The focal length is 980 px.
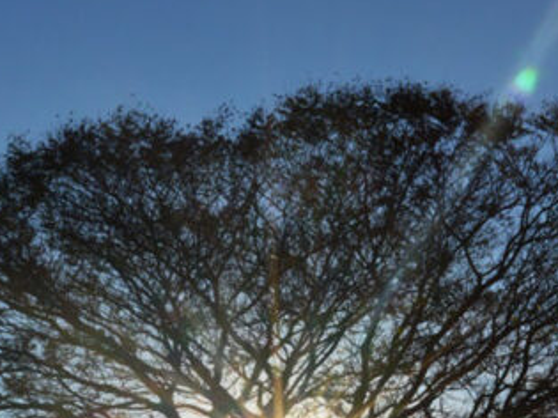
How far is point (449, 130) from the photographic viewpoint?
1417 centimetres

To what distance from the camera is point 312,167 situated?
45.4 ft

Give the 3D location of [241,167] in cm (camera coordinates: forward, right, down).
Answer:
(1415, -51, -58)

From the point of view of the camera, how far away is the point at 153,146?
47.2 feet

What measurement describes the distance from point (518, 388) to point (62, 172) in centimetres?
722

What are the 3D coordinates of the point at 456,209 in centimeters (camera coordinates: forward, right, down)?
(1382, 251, 0)

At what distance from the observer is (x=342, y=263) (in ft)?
44.4

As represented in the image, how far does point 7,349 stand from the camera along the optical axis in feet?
49.0

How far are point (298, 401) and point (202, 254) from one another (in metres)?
2.60

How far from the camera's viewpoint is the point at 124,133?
47.8 feet

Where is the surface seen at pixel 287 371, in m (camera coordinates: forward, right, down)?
(14.40, 0.13, 2.38)

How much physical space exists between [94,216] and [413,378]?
508cm

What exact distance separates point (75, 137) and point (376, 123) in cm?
432

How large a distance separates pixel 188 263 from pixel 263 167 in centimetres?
170

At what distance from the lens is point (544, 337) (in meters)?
13.9

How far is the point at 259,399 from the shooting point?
14679mm

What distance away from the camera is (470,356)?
45.5 ft

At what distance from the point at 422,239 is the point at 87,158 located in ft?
16.0
